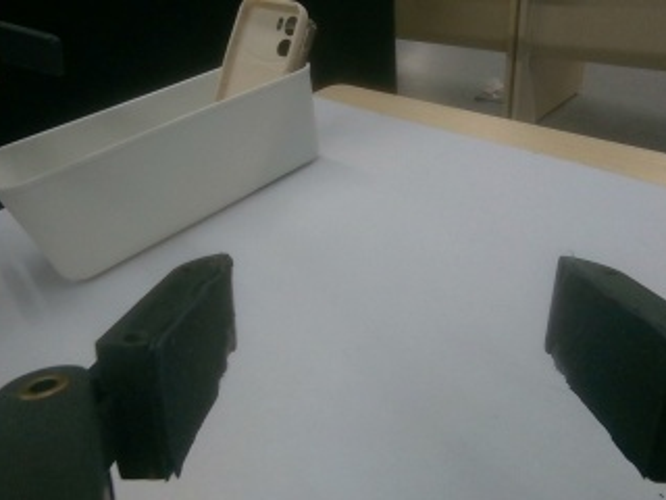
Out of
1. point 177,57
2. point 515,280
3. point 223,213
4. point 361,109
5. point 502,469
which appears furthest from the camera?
point 177,57

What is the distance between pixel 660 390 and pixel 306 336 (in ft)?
0.781

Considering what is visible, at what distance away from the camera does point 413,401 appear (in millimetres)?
242

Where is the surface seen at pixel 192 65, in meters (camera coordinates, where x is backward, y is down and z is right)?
(-0.976, -0.394, -0.300)

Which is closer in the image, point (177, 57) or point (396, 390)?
point (396, 390)

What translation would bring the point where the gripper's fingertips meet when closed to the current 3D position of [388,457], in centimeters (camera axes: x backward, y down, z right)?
(-10.8, 9.5, 1.4)

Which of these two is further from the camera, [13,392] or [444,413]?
[444,413]

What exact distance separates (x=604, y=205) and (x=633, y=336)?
0.324 meters

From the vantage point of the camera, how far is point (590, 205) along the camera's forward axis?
347 millimetres

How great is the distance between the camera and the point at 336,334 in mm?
287

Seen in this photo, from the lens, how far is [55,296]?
362 millimetres

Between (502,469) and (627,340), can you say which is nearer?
(627,340)

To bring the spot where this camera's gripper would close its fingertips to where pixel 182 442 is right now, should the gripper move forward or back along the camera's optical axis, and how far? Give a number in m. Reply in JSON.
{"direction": "back", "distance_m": 0.038}

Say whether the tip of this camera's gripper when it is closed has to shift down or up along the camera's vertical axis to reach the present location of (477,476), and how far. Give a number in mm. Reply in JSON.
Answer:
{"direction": "down", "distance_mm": 98}

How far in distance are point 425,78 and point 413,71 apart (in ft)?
0.479

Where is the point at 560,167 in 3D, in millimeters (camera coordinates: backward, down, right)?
(-396, -74, 204)

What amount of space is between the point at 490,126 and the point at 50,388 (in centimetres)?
53.9

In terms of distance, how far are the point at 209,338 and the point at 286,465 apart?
16.8 cm

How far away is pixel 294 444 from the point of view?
0.234m

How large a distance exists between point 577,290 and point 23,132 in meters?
0.973

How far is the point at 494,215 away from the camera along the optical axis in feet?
1.171

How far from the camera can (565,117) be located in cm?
196.7

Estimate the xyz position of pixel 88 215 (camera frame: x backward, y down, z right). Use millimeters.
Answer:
(-345, -26, -183)

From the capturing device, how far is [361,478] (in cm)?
21.4

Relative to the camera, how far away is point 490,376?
0.803ft

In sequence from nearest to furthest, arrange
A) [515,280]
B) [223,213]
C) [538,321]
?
[538,321], [515,280], [223,213]

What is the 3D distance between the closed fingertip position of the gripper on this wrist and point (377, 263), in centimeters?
22.3
